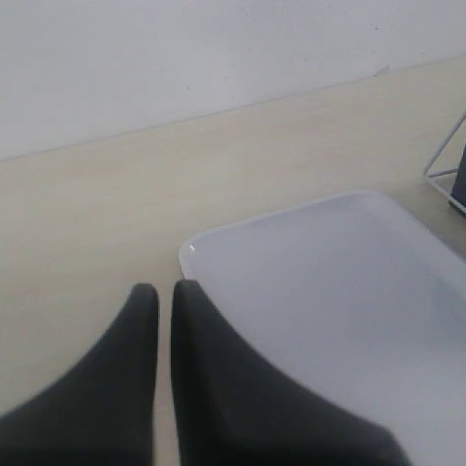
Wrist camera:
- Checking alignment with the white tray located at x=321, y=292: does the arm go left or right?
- Right.
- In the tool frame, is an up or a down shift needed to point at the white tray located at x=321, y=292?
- Down.
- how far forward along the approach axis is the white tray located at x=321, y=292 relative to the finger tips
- About 22.2 cm.
